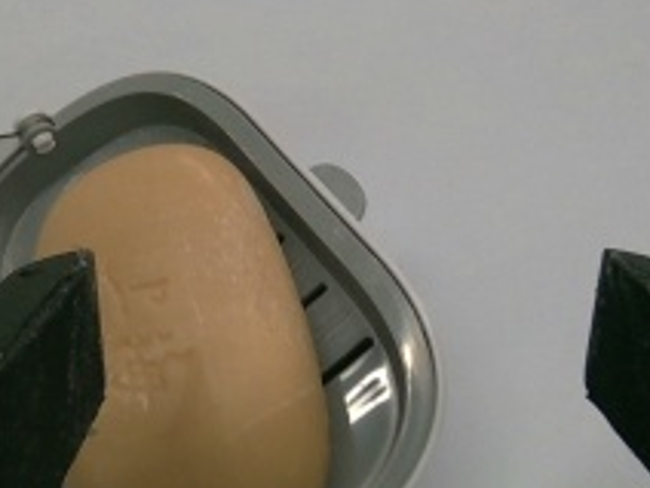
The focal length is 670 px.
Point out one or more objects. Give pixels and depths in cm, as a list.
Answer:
- silver metal soap dish [393, 329]: 13.7 cm

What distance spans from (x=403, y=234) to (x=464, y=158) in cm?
4.1

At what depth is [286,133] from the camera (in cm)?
23.5

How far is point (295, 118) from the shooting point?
240 mm

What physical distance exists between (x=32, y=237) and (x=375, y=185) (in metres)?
0.111

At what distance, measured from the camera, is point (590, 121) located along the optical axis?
0.825 ft

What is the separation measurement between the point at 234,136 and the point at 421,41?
5.07 inches

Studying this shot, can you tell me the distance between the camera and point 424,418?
12.8cm

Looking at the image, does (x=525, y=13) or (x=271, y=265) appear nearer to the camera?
(x=271, y=265)

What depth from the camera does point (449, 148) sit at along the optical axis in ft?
0.780

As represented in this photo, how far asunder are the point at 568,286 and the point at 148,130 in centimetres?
13.4

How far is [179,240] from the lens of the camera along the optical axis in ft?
0.460

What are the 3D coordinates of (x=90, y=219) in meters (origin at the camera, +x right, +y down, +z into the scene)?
(-0.053, -0.006, 0.147)

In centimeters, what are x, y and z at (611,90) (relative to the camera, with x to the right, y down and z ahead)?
(10.8, -5.8, 26.2)

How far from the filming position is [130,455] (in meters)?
0.124

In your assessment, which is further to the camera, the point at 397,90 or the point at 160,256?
the point at 397,90

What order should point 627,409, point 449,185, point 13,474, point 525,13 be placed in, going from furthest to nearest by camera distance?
point 525,13 → point 449,185 → point 627,409 → point 13,474

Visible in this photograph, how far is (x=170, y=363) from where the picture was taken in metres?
0.128
